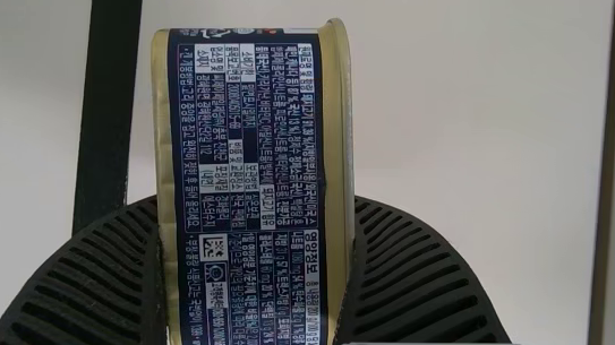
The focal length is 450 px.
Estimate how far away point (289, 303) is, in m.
0.106
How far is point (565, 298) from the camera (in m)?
0.305
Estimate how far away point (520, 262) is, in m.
0.294
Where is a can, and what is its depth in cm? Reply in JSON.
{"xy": [253, 120], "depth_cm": 10.1}
